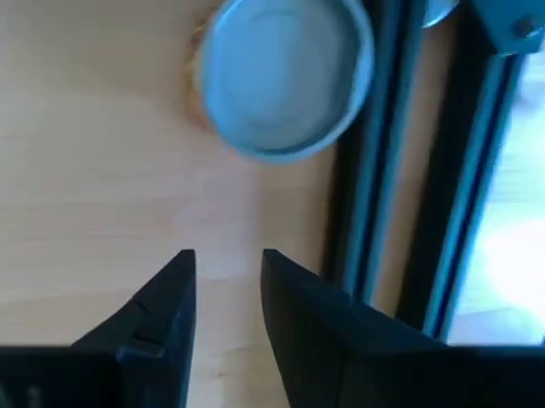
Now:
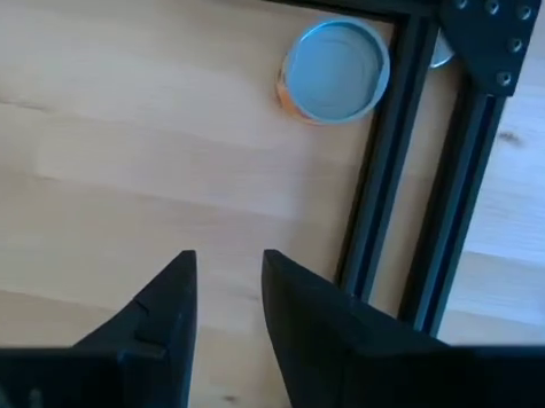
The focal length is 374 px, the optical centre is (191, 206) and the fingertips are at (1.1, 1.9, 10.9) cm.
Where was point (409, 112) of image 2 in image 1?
[398, 105]
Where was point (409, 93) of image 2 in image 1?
[395, 77]
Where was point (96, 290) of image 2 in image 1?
out of view
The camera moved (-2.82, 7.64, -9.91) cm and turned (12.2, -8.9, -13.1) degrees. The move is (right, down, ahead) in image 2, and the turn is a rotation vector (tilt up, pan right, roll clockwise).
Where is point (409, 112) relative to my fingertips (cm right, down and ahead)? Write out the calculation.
In image 1: (398, 105)
Lens distortion: small
Without the rotation = (398, 105) rotated by (-12.2, 8.9, 13.1) degrees = (486, 240)
Shift in y = 240 - 112 = 128 px
Pixels from centre = 240 - 206 = 34 px
Depth = (focal length * move down - pixels from centre * move ahead) / shift = (374 * 7.64 - 34 * (-9.91)) / 128 = (2857.36 - (-336.94)) / 128 = 3194.3 / 128 = 25.0 cm
Right of the camera = (x - centre x) * depth / focal length = (409 - 191) * 25.0 / 374 = 14.6 cm
Down from the camera = (y - centre y) * depth / focal length = (112 - 206) * 25.0 / 374 = -6.3 cm
Offset = (right, down, depth) - fingertips = (14.6, -6.3, 25.0) - (1.1, 1.9, 10.9) = (13.5, -8.2, 14.1) cm
Would the fingertips close on that exact spot? no
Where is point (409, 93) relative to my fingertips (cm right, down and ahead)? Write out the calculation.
In image 1: (395, 77)
Lens distortion: small
Without the rotation = (395, 77) rotated by (-12.2, 8.9, 13.1) degrees = (485, 210)
Shift in y = 210 - 93 = 117 px
Pixels from centre = 210 - 206 = 4 px
Depth = (focal length * move down - pixels from centre * move ahead) / shift = (374 * 7.64 - 4 * (-9.91)) / 117 = (2857.36 - (-39.64)) / 117 = 2897 / 117 = 24.8 cm
Right of the camera: about 14.6 cm
Down from the camera: about -7.6 cm
Offset = (right, down, depth) - fingertips = (14.6, -7.6, 24.8) - (1.1, 1.9, 10.9) = (13.5, -9.5, 13.9) cm
Would the fingertips close on that exact spot? no
